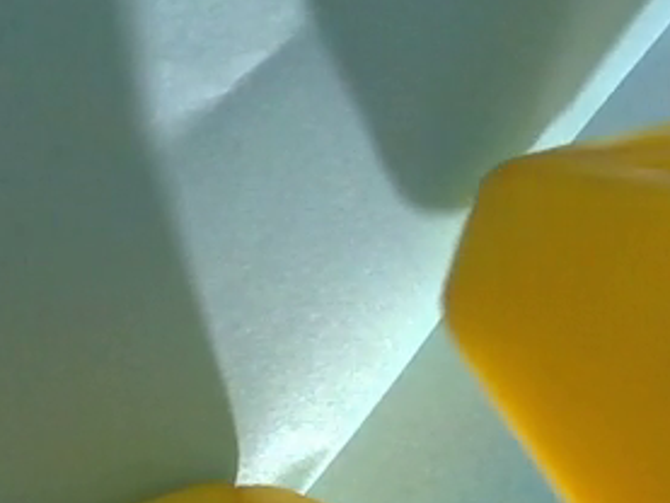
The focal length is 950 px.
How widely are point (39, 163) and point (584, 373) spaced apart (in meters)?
0.042

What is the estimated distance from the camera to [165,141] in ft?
0.250

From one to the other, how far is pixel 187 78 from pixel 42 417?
3.0 cm

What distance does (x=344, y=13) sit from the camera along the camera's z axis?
0.084 meters

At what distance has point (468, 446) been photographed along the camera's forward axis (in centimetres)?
11.5

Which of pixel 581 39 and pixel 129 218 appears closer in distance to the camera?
pixel 129 218

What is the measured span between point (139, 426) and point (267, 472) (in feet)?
0.057

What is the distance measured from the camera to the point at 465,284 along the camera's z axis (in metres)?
0.077

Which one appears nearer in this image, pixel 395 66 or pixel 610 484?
pixel 610 484

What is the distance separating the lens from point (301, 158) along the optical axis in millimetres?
86

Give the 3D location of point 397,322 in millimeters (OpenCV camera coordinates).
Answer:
(6, 7, 101)

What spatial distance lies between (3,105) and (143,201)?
0.047 ft

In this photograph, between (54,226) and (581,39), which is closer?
(54,226)

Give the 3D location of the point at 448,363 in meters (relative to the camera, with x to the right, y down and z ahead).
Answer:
(0.012, 0.013, 0.108)

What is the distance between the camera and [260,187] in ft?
0.274

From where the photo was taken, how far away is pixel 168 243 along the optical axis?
3.12 inches

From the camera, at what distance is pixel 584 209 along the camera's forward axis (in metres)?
0.067

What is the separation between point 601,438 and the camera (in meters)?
0.067

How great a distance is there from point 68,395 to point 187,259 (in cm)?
1.5

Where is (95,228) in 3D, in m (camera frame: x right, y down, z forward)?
(-0.019, -0.002, 0.074)
